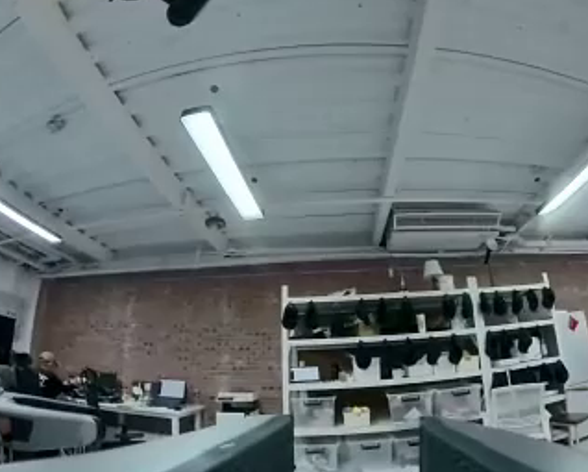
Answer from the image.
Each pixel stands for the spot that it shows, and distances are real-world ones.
* **straight-line distance pixel (237, 69) to pixel (559, 328):** 4.0 metres
* **camera range to pixel (100, 198):** 3.2 metres
* **farther of pixel (415, 102) and pixel (559, 328):** pixel (559, 328)
